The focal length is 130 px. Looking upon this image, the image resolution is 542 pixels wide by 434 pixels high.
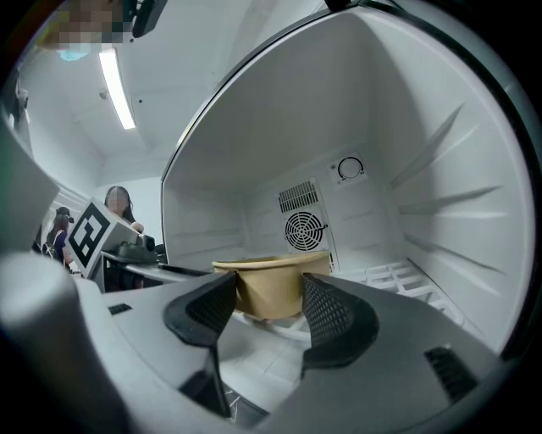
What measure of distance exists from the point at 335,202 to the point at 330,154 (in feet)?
0.309

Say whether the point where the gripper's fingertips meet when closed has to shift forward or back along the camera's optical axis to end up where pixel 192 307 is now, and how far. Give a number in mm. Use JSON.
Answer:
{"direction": "back", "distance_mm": 61}

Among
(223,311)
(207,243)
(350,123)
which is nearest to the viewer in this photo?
(223,311)

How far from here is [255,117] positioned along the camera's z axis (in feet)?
0.419

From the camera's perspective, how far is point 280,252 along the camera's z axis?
11.60 inches

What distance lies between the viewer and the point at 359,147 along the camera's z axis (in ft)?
0.637

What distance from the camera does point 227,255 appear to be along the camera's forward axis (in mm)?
294

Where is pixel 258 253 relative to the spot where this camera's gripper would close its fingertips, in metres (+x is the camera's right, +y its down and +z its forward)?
(-0.030, 0.057, 0.227)

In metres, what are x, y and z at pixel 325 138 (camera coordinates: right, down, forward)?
(0.087, -0.121, 0.182)

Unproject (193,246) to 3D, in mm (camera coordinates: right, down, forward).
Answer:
(-164, 70, 235)

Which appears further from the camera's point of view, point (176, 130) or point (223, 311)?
point (176, 130)

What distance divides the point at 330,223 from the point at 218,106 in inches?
9.79

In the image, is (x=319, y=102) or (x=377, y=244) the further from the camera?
(x=377, y=244)

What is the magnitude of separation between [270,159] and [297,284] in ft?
0.665

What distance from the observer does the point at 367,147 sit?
0.184 m

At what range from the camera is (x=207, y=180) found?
0.239m

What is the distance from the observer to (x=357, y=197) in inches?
8.01

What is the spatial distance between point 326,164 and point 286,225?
0.154 meters

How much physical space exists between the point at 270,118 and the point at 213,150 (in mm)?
93

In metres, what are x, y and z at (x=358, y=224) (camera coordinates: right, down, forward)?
(0.154, 0.021, 0.203)

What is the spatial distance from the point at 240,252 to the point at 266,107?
0.316 m

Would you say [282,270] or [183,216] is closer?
[282,270]

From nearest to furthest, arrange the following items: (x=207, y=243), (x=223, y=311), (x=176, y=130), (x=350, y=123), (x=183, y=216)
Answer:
1. (x=223, y=311)
2. (x=350, y=123)
3. (x=183, y=216)
4. (x=207, y=243)
5. (x=176, y=130)

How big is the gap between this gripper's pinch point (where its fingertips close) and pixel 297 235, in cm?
16.3

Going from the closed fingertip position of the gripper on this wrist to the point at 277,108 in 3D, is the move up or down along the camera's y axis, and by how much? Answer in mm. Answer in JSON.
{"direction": "up", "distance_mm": 171}

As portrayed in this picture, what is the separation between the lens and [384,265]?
16.3 cm

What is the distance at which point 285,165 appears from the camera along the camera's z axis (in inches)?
10.00
